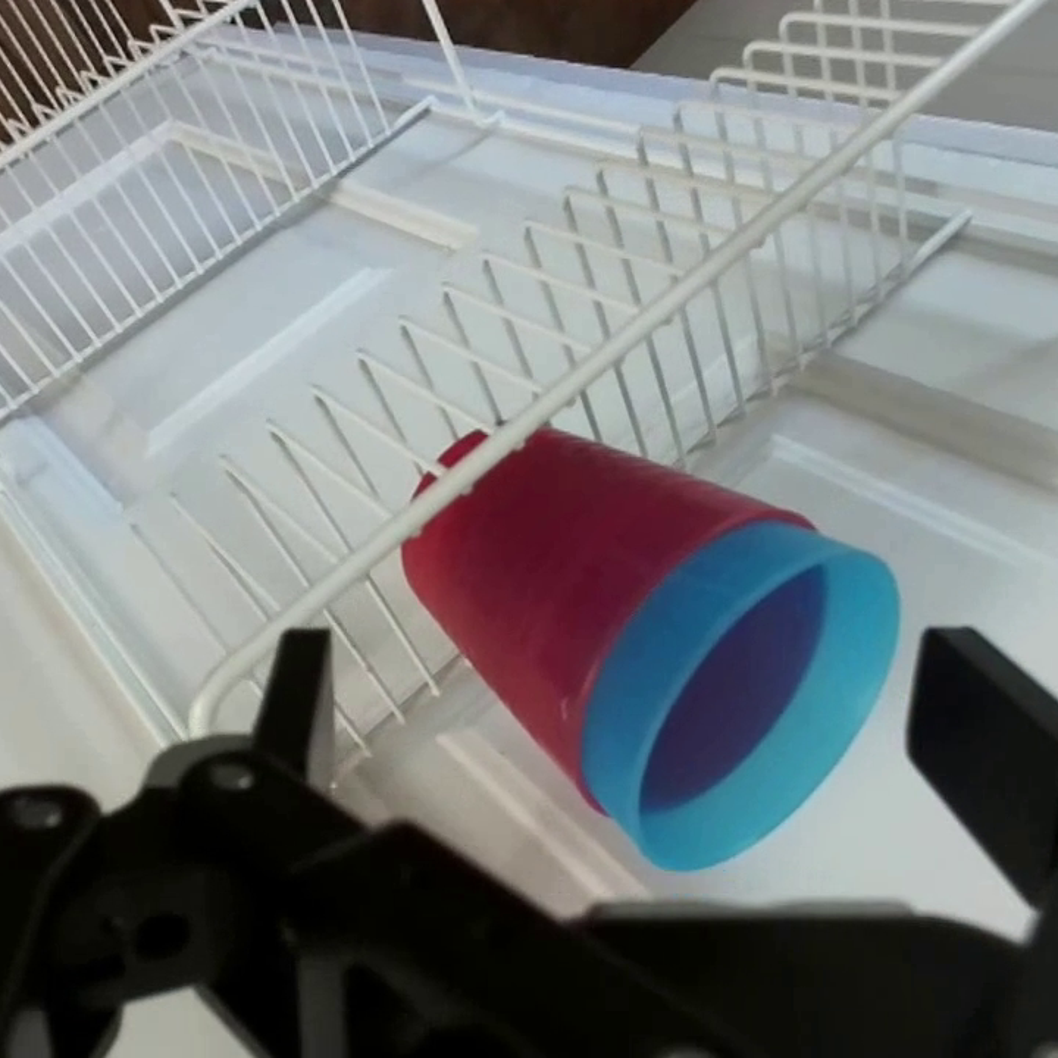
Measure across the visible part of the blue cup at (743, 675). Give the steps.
Physical size ~ 6.8 cm
Edges: (631, 838), (837, 541)
Size in pixels = sqrt((837 - 631)**2 + (838 - 541)**2) = 361 px
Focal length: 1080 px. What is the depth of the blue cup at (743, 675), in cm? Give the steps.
Distance = focal length * physical size / size in pixels = 1080 * 6.8 / 361 = 20.3 cm
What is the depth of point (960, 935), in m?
0.093
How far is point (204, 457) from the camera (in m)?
0.455
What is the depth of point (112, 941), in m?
0.110
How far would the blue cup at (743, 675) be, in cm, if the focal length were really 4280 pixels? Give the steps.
Distance = focal length * physical size / size in pixels = 4280 * 6.8 / 361 = 80.6 cm
